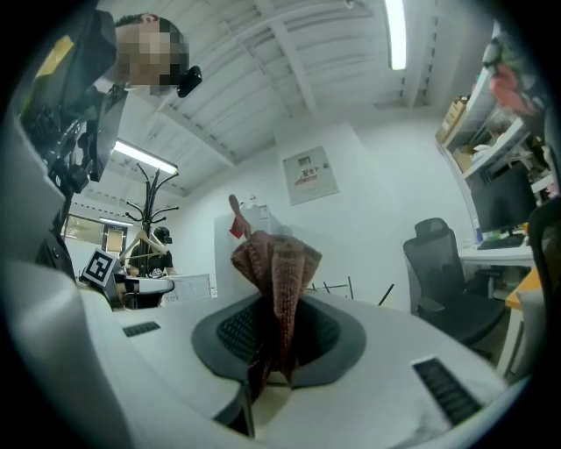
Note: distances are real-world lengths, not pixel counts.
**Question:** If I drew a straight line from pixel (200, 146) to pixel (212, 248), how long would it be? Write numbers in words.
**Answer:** Five feet

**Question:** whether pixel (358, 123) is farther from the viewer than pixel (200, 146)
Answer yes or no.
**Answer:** No

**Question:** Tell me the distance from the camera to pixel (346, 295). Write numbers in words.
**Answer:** Three feet

